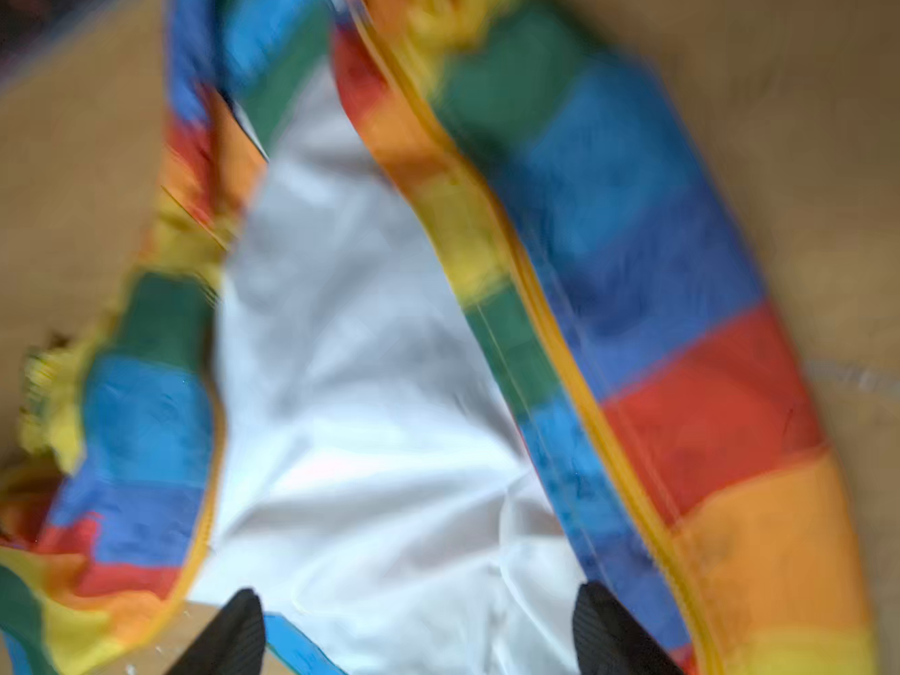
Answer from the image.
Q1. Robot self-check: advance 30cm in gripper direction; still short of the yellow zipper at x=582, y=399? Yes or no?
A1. no

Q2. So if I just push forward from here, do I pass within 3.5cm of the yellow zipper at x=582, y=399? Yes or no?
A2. no

